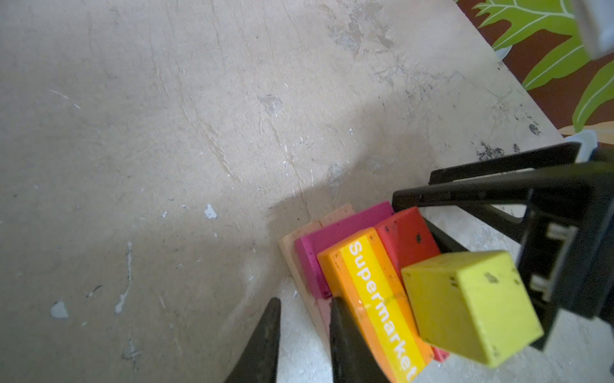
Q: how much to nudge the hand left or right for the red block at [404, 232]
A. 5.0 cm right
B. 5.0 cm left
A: A.
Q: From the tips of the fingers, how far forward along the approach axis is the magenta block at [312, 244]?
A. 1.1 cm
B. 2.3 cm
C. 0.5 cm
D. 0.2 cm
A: B.
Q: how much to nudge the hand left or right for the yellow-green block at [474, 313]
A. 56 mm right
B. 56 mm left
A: A.
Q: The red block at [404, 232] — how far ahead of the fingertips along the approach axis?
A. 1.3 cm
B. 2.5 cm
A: B.
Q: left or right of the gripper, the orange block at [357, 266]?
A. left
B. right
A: B.
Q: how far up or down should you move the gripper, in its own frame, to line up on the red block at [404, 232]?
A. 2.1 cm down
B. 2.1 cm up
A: B.
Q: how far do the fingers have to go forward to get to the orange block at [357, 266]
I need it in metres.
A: 0.009 m
